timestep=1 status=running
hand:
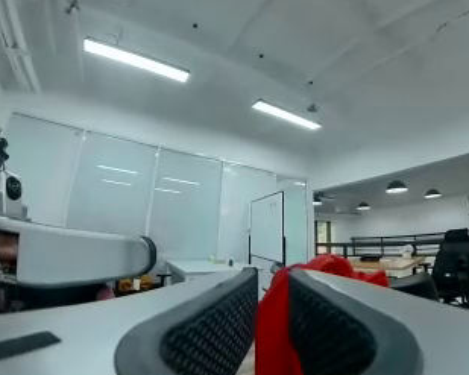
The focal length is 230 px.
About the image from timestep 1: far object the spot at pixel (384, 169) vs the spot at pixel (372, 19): the spot at pixel (384, 169)
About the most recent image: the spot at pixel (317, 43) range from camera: 2.92 meters
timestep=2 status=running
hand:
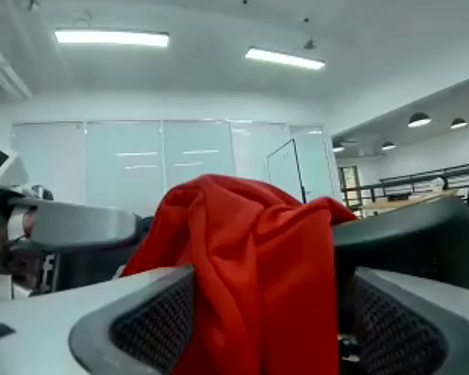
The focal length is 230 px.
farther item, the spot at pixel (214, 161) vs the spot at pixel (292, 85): the spot at pixel (292, 85)
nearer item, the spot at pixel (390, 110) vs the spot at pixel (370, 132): the spot at pixel (390, 110)
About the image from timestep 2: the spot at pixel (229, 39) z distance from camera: 3.30 meters
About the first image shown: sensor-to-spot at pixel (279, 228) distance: 3.01 meters
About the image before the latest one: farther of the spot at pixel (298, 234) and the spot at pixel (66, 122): the spot at pixel (298, 234)
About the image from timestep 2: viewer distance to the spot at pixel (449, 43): 2.04 meters
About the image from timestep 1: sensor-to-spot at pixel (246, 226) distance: 4.38 meters
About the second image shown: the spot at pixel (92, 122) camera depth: 3.24 meters
